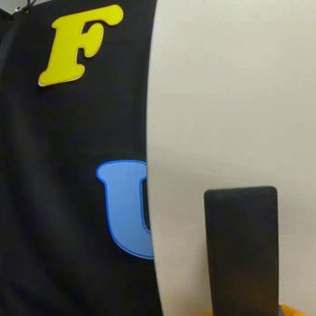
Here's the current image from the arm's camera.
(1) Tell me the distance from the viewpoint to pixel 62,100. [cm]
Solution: It's roughly 77.3 cm from the lens.
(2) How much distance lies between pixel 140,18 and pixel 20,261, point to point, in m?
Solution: I'd say 0.870 m.
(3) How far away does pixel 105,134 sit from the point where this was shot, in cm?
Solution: Approximately 73.0 cm.
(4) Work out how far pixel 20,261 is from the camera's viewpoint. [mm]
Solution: Maybe 760 mm.
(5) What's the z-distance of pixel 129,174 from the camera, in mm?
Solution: It's about 678 mm away.
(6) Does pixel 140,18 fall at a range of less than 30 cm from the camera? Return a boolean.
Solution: false
